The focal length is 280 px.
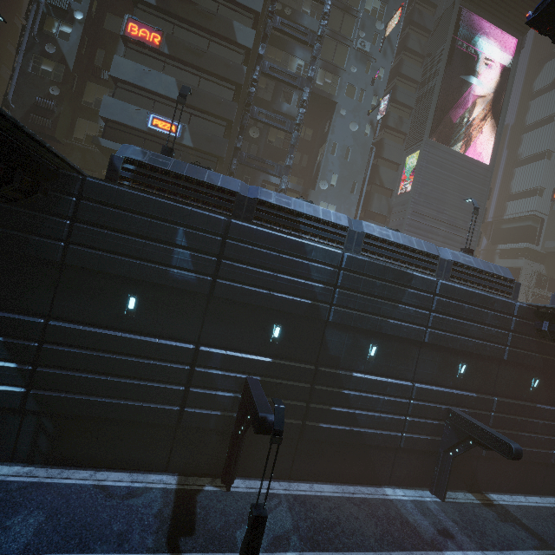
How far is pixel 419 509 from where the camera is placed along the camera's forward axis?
14.3 metres

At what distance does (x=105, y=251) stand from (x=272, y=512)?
43.3ft

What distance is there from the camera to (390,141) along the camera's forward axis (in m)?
30.4

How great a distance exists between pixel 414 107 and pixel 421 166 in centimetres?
836

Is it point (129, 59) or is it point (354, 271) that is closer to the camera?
point (354, 271)

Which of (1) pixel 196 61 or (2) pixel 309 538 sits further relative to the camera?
(1) pixel 196 61

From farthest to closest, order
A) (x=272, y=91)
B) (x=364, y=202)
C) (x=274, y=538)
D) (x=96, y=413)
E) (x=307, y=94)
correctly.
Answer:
(x=364, y=202) > (x=272, y=91) > (x=307, y=94) > (x=96, y=413) > (x=274, y=538)

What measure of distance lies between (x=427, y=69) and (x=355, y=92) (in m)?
9.72

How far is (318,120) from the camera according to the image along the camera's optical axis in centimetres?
3066

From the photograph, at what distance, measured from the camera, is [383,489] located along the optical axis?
15188 millimetres

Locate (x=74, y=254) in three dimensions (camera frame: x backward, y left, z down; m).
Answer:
(-11.24, 8.24, -0.93)

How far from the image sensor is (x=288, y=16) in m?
25.7

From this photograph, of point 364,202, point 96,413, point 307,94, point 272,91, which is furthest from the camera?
point 364,202

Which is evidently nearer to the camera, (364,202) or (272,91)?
(272,91)

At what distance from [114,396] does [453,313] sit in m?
17.8

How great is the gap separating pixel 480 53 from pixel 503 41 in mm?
3031

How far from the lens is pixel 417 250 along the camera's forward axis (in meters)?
15.7

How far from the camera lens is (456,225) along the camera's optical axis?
29.3 metres

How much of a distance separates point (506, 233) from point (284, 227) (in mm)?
50930

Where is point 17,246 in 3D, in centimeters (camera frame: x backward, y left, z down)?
(-1077, 1008, -120)

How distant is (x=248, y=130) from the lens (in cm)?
2517

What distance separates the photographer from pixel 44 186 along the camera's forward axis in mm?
10633

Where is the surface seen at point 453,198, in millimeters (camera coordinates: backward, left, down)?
(-29078, -18492, -8315)
